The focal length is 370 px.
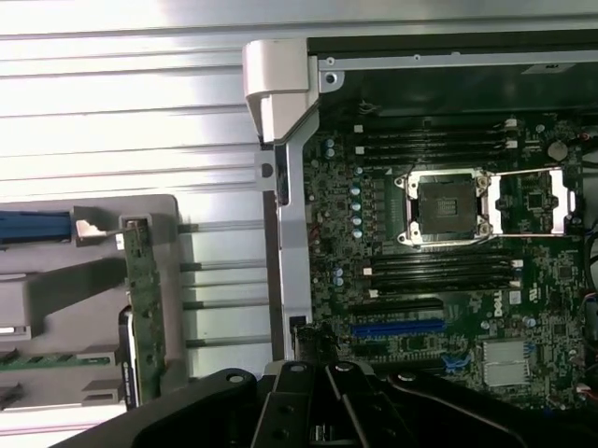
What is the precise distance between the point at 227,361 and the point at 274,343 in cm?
5.6

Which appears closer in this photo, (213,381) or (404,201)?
(213,381)

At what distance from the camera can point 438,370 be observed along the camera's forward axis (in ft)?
1.196

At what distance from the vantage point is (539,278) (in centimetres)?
36.7

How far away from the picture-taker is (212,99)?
36.9 centimetres

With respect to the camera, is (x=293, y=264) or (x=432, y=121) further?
(x=432, y=121)

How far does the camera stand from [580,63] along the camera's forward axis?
0.222 meters

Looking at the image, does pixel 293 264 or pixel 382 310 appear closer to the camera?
pixel 293 264

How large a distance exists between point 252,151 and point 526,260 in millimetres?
296

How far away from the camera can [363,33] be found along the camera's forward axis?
1.207 feet

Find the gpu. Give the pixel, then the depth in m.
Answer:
(140, 300), 0.304 m

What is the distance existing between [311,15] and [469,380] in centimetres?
40.0

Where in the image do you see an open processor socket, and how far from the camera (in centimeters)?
(447,207), 35.9 centimeters

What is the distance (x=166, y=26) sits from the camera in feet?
1.197

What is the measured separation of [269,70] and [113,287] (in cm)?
27.0

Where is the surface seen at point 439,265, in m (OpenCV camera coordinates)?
(0.139, 0.037, 0.362)

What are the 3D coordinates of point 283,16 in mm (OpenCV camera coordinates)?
(-15, -213, 366)

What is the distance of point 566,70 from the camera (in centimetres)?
23.6

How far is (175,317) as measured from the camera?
1.217 ft
